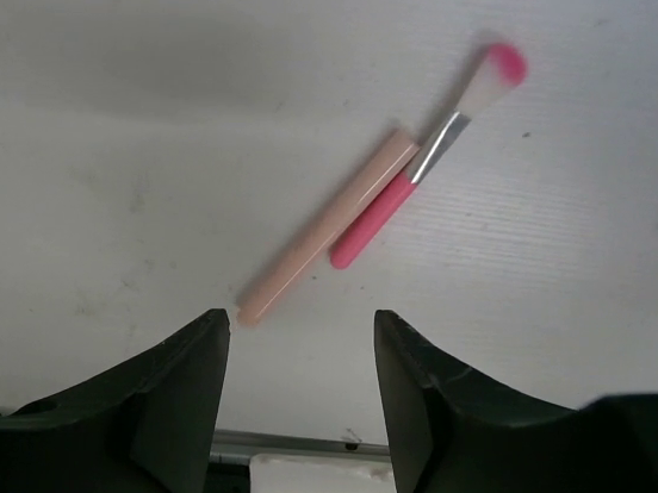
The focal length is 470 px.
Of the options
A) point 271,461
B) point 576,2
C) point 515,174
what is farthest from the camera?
point 271,461

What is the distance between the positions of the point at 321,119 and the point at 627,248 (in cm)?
16.6

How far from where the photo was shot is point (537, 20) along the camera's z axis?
0.619 ft

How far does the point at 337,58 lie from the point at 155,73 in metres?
0.078

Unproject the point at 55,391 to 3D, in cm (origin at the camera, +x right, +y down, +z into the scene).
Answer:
(-17.7, 9.4, 29.1)

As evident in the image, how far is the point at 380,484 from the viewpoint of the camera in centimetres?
32.3

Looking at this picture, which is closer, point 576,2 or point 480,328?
point 576,2

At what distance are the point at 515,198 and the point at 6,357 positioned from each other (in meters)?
0.307

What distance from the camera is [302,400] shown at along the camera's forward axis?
0.958 ft

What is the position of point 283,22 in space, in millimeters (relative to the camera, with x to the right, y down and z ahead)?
(-18, -90, 189)

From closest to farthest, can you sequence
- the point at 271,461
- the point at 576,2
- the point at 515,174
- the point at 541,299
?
the point at 576,2, the point at 515,174, the point at 541,299, the point at 271,461

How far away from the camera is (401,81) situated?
0.200 meters

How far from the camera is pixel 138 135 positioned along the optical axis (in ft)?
0.694

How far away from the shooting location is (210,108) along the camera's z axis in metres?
0.206

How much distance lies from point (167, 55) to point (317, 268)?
120 millimetres

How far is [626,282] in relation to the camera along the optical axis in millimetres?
246

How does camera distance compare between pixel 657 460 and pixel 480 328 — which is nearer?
pixel 657 460

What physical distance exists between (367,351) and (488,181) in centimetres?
11.7

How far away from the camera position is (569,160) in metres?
0.215

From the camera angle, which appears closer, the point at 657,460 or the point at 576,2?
the point at 657,460

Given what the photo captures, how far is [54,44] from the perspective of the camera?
0.194 meters

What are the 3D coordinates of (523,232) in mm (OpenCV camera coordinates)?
(96, -7, 232)

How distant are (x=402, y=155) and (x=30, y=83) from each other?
166 millimetres
